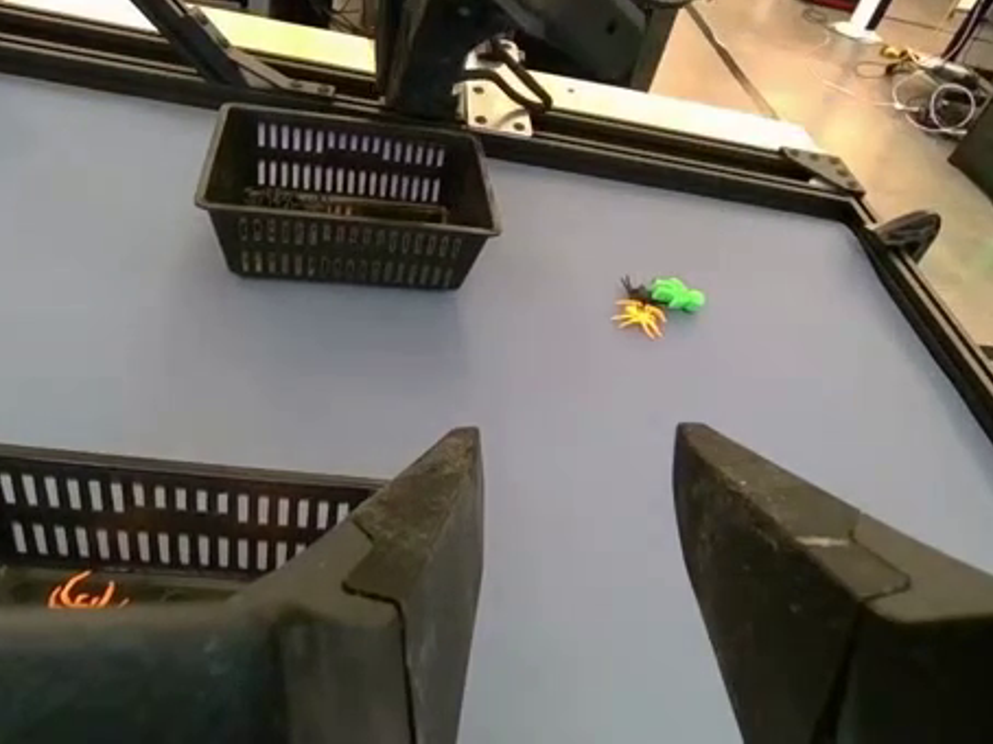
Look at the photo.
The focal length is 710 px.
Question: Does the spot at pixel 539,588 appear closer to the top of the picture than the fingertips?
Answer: No

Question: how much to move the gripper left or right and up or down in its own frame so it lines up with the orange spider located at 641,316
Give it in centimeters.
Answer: Right 7.4cm, then down 8.2cm

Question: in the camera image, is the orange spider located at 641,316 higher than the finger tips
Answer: Yes

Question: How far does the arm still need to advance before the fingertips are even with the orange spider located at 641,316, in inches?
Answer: Roughly 12.8in

